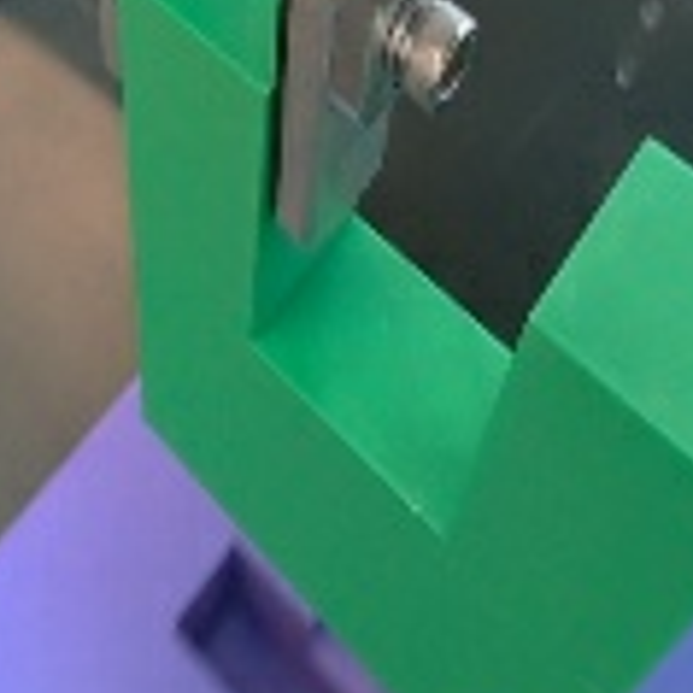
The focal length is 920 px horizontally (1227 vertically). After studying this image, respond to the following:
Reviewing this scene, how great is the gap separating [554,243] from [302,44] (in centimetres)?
31.8

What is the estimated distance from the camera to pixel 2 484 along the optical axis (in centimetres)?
38.4

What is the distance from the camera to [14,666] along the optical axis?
300mm

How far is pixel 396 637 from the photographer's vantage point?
0.182m

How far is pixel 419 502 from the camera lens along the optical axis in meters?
0.156

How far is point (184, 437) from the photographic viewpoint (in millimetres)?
199

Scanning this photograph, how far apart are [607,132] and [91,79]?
27.0cm

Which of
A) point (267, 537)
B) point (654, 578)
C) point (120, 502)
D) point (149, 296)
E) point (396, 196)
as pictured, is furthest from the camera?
point (396, 196)

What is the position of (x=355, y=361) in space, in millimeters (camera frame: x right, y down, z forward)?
(1, 2, 165)

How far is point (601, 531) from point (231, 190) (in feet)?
0.208

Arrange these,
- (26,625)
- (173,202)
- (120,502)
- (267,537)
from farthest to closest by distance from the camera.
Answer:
1. (120,502)
2. (26,625)
3. (267,537)
4. (173,202)

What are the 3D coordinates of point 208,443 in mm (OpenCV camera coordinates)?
(-29, 15, 193)

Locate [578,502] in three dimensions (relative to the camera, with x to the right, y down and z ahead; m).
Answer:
(0.030, 0.015, 0.127)

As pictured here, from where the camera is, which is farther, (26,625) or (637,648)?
(26,625)

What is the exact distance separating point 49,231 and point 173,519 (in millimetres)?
167

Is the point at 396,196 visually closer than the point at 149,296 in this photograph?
No

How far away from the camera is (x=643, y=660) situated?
0.425ft

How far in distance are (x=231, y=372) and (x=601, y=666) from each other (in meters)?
0.072

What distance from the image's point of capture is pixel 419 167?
0.447 meters

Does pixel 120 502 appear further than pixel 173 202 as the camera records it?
Yes

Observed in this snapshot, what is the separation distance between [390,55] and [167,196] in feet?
0.176

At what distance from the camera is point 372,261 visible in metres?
0.175

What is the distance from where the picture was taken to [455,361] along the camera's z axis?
169 millimetres
